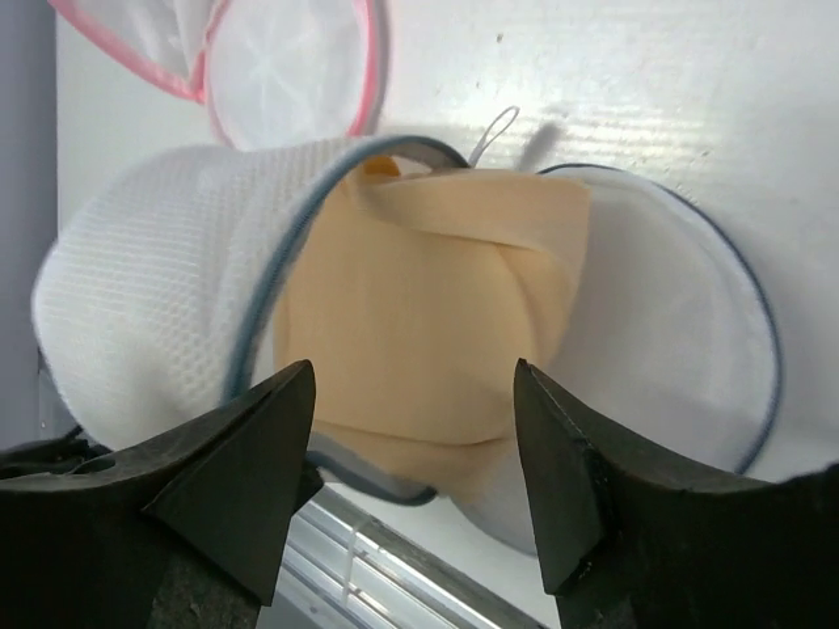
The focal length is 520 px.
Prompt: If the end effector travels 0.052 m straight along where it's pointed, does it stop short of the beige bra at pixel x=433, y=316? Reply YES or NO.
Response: NO.

